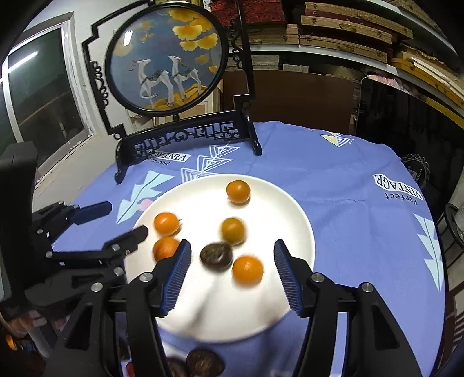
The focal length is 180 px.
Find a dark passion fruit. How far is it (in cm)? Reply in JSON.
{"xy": [217, 256], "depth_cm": 20.5}
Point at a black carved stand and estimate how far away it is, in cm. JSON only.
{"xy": [186, 136], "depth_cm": 43.8}
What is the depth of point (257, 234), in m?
0.248
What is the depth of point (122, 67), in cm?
27.7
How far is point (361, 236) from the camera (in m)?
0.217
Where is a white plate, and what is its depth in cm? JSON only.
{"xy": [289, 209], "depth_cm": 24.8}
